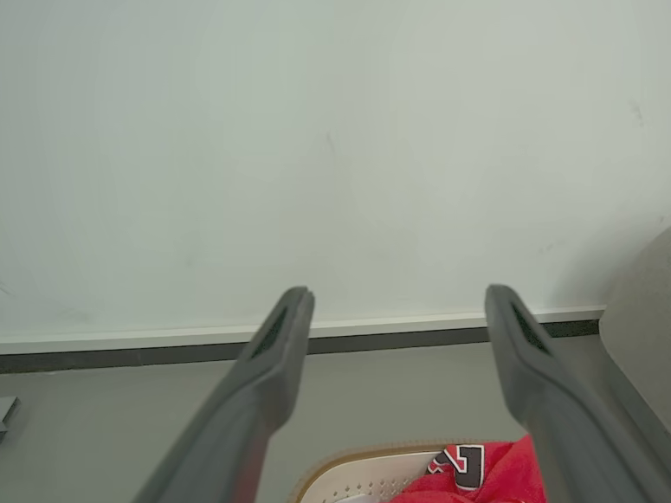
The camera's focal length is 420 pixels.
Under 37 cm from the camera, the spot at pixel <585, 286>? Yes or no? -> No
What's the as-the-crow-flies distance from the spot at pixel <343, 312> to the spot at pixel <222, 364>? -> 22.0 cm
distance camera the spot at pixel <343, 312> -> 71.5 cm
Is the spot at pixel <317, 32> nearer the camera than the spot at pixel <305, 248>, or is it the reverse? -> The spot at pixel <317, 32>
